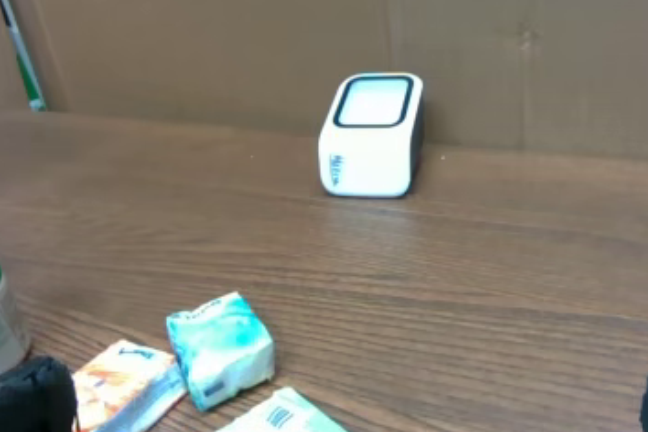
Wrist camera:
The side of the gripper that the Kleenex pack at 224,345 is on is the left.
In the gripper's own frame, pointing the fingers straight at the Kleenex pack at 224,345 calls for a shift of 8 cm left and 17 cm down.
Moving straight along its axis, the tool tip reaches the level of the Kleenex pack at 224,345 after 20 cm.
